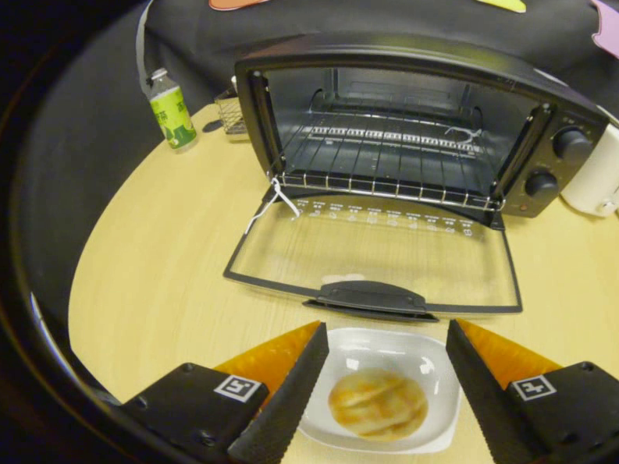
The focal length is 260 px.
### Depth estimate for the white square plate at (422,368), please. Give it in cm. Roughly is fine.
16 cm

### How far does the handle at (370,299) sit from the black toaster oven at (555,145), in cm? Roughly is fine.
21 cm

### Report the depth value at the black toaster oven at (555,145). Give it in cm. Roughly is fine.
12 cm

### Quick one: the point at (510,175) or the point at (378,75), which is farther out from the camera?
the point at (378,75)

### Any idea how far the point at (378,75) is from the white square plate at (422,368), in cm? Roughly is fine.
42 cm

